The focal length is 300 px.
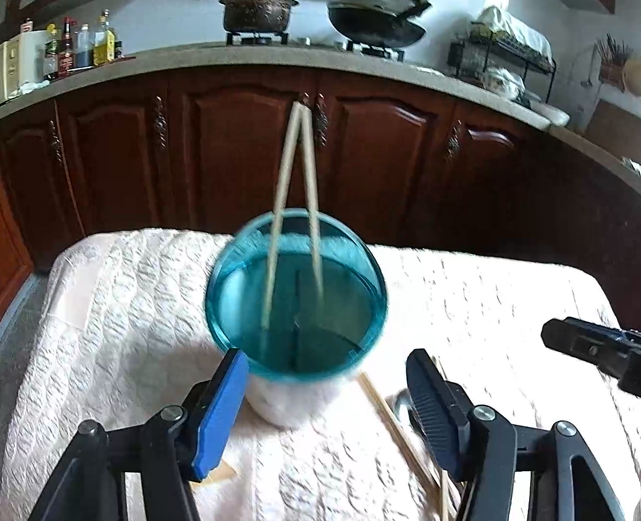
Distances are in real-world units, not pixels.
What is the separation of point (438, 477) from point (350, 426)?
9.7cm

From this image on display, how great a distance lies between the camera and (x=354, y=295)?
217mm

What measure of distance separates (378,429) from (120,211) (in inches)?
38.99

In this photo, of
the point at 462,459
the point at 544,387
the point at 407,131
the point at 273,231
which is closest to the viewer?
the point at 462,459

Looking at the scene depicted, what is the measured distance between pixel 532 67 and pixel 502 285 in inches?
55.51

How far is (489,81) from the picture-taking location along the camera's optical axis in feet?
2.787

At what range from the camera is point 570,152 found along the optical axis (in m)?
0.675

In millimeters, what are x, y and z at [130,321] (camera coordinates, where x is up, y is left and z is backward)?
(-62, 202, -272)

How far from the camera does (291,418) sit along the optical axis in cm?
21.1

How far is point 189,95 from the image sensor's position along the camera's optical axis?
66.5cm

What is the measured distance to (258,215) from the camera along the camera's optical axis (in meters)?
0.926

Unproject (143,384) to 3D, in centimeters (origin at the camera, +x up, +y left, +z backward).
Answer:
(-11.6, 17.0, -23.6)

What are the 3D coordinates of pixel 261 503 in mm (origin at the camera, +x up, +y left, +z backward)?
(-186, 47, -175)

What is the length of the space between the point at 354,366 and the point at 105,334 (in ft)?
0.867

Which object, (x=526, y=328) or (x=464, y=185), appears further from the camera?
(x=464, y=185)

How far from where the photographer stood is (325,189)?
89.3 centimetres

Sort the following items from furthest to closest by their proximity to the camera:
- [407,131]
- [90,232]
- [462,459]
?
[90,232] > [407,131] > [462,459]

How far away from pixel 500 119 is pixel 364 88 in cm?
45.6

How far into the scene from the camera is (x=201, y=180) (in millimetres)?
827

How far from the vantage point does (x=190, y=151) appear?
0.766 metres

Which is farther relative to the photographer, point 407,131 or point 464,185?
point 464,185

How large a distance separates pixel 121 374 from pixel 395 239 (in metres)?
0.937

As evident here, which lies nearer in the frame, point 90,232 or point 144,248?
point 144,248
